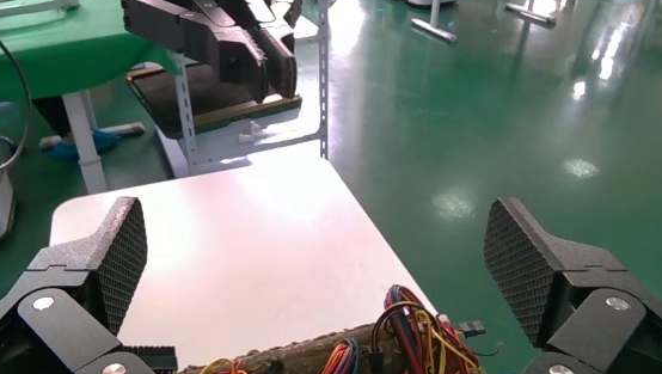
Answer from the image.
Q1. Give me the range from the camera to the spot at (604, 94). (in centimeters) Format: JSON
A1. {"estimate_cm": 304}

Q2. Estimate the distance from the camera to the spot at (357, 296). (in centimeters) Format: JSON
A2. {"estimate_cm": 80}

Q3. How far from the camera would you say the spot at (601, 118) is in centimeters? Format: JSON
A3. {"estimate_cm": 281}

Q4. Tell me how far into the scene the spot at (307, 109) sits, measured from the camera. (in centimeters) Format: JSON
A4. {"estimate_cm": 196}

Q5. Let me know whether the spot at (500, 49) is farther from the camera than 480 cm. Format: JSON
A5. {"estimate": false}

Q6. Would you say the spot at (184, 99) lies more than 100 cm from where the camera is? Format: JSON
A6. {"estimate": true}

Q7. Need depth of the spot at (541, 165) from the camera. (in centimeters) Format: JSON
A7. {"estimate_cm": 244}

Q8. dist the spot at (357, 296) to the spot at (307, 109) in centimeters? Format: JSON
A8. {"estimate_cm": 125}

